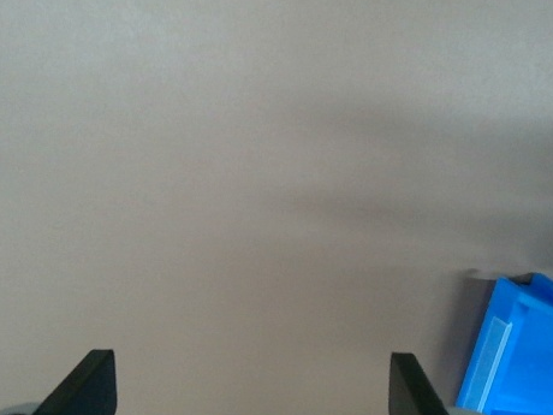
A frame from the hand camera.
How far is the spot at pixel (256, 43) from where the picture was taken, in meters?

0.532 meters.

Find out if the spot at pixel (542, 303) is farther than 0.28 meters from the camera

Yes.

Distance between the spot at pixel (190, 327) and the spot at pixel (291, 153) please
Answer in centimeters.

27.2 centimeters.

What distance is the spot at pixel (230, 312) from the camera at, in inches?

24.6 inches.

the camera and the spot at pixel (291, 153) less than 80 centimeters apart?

Yes.

